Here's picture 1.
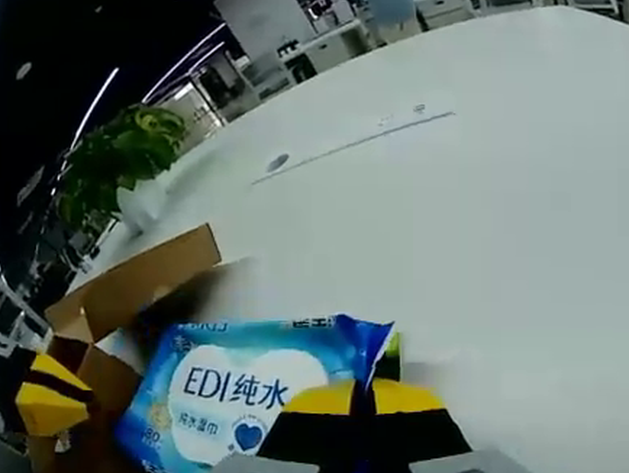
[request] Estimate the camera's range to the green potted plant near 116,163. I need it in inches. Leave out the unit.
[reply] 22.2
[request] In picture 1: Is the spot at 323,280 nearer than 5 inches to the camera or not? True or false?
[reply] False.
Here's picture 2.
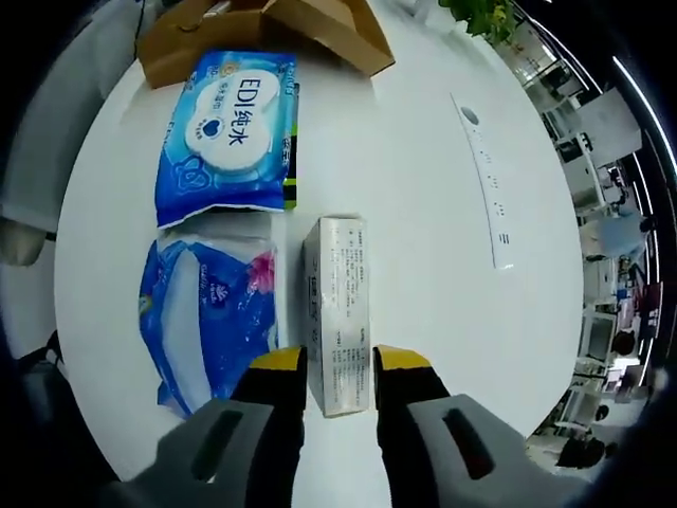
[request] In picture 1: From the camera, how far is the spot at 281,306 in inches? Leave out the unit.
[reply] 8.7
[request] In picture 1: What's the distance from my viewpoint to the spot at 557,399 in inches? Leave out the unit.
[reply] 3.3
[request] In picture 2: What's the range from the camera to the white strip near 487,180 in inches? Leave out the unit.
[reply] 10.0
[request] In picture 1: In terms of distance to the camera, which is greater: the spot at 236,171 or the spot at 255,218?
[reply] spot at 236,171
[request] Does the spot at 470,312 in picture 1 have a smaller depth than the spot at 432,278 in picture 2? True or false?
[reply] True.
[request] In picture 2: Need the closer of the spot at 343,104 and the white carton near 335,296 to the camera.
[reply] white carton near 335,296
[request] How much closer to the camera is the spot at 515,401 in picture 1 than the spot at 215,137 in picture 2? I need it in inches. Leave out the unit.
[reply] 1.5
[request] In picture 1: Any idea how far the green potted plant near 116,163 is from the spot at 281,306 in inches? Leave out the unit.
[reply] 22.9
